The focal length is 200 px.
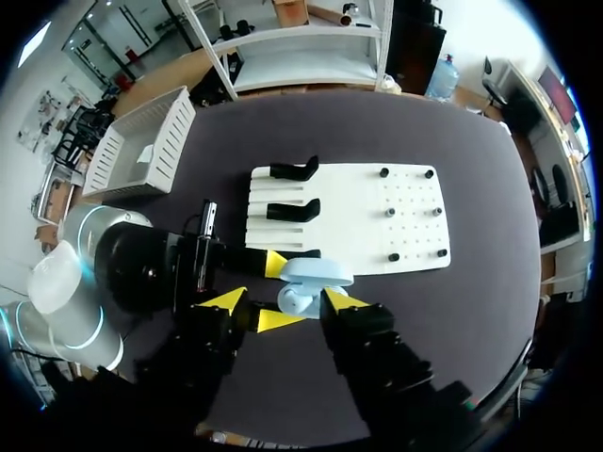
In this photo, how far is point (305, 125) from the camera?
1.051ft

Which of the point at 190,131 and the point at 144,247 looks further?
the point at 190,131

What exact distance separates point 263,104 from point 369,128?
0.213 meters

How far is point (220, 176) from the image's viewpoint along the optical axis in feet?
1.046

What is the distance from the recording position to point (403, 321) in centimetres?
21.3

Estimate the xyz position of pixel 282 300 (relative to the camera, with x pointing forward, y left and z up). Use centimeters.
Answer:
(12.6, 0.5, -5.5)

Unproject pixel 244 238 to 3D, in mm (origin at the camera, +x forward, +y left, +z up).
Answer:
(282, 65, -28)

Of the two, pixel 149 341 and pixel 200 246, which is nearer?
pixel 200 246

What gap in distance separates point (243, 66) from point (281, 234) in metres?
1.788

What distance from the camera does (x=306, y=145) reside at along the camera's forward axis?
12.12 inches

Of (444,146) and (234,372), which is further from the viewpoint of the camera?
(444,146)

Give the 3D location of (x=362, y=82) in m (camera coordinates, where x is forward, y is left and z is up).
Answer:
(1.120, -0.523, 0.992)

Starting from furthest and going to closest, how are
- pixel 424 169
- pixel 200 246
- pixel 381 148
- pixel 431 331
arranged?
pixel 381 148, pixel 424 169, pixel 431 331, pixel 200 246

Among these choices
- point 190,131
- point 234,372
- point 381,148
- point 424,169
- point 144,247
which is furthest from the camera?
point 190,131

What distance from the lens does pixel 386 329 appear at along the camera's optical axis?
0.064 m

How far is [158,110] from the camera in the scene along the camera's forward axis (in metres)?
0.364

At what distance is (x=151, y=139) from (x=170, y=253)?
1.432 feet

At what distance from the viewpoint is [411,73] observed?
102.3cm

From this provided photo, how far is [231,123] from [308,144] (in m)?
0.168

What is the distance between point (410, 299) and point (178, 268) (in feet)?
0.915

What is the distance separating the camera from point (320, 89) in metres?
1.273

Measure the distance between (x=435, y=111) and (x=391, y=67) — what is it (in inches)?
53.00

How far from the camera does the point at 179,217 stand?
1.022 ft
